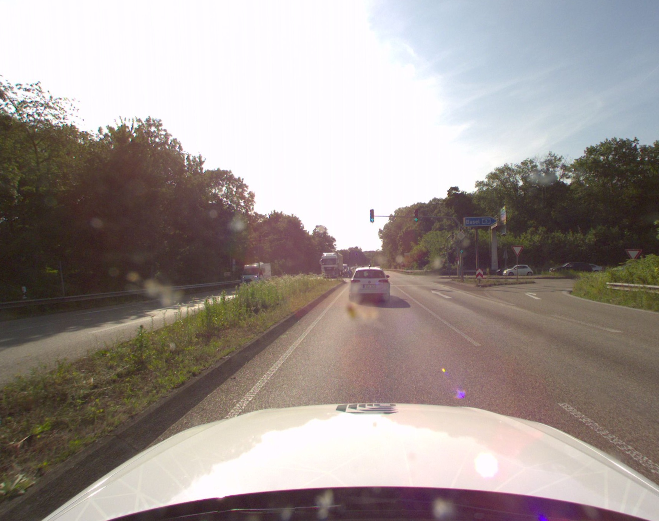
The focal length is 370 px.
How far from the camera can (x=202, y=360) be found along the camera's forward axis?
5422mm

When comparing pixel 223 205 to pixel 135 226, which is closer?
pixel 135 226

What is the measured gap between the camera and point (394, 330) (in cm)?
863

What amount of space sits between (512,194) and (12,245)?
79628mm

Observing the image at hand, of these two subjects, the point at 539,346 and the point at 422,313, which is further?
the point at 422,313

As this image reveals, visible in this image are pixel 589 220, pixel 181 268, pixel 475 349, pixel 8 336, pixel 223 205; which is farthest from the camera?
pixel 589 220

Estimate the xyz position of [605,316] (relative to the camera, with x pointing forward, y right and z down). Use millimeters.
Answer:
(10360, 8380, 1660)

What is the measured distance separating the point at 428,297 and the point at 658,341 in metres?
10.7

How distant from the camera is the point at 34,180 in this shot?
88.0 feet

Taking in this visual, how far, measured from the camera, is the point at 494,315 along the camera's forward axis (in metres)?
10.6

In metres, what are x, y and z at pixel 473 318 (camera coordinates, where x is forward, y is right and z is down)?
(10.37, 4.23, 1.67)

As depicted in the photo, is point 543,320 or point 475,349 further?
point 543,320

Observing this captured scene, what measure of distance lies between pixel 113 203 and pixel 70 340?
18.7m

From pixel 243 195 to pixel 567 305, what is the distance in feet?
147

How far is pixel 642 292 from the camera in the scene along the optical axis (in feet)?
40.7

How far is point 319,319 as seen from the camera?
10570 mm

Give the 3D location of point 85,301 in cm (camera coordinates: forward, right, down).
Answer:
(2189, -1355, 230)

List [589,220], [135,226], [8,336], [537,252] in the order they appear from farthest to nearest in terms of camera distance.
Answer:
[589,220] > [537,252] > [135,226] > [8,336]

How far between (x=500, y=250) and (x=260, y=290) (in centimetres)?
5043

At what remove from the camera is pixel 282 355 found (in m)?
6.42

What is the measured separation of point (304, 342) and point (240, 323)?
198cm

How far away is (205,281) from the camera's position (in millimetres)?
41383

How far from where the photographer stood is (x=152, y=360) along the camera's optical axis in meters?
5.53
